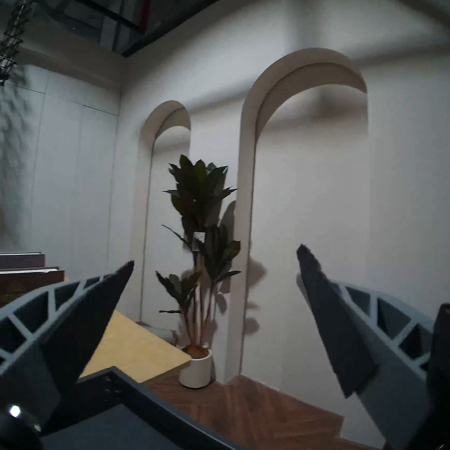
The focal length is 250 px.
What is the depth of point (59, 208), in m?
2.373
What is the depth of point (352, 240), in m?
1.363
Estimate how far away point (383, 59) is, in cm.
113.1
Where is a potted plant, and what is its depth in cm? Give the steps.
Pixel: (200, 192)
Edge pixels: (184, 385), (209, 164)
Size in the image = √((209 − 184)² + (385 − 164)²) = 222 px
Actual size ≈ 150.8 cm
Depth = focal length × actual size ÷ size in the image = 250 × 150.8 ÷ 222 = 169.8 cm
